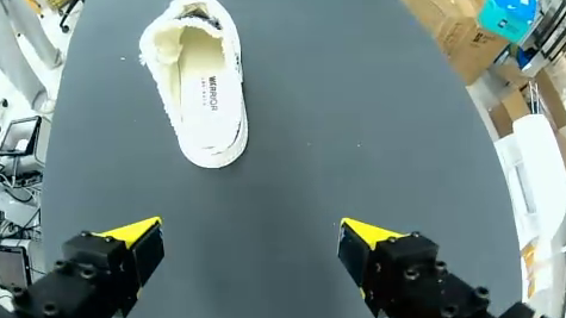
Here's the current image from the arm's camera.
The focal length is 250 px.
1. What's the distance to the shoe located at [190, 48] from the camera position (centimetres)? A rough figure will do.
about 31cm
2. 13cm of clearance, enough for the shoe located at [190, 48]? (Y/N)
Y
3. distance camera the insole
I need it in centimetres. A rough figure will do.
about 28cm
